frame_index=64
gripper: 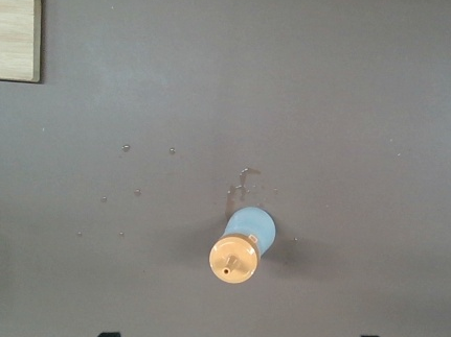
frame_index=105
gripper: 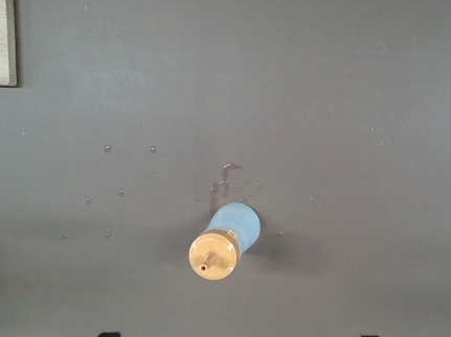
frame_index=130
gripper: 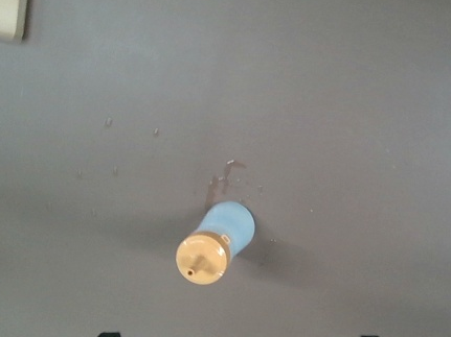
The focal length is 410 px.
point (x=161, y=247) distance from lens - 59.1 centimeters.
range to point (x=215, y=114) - 55.9 centimeters.
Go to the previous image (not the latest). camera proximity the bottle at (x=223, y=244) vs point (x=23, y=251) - The bottle at (x=223, y=244).
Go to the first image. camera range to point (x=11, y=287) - 67.3 centimeters.
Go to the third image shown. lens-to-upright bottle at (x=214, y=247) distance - 40.9 centimeters.
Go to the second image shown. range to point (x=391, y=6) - 53.2 centimeters.
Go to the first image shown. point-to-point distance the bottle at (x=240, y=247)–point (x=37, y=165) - 38.2 centimeters.
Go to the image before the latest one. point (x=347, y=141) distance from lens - 55.5 centimeters.
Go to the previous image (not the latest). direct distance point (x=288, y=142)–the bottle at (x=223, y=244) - 20.3 centimeters.
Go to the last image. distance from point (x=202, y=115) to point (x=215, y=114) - 1.9 centimeters.
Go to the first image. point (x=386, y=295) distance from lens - 56.4 centimeters.
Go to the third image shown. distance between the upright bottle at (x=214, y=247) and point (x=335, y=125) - 24.1 centimeters.
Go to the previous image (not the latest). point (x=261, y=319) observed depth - 59.8 centimeters.
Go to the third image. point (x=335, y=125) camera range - 53.0 centimeters.
